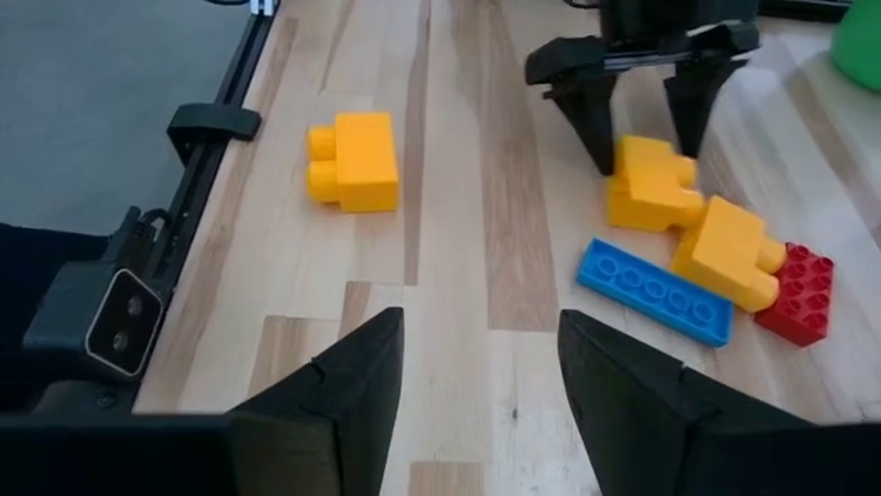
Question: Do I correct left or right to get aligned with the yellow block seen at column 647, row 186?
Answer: Right.

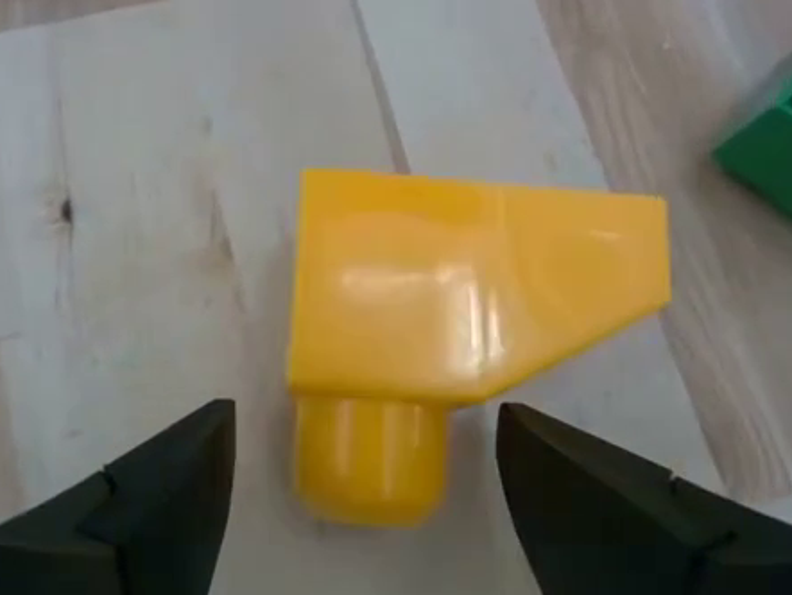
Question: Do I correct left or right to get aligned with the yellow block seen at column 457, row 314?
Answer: Right.

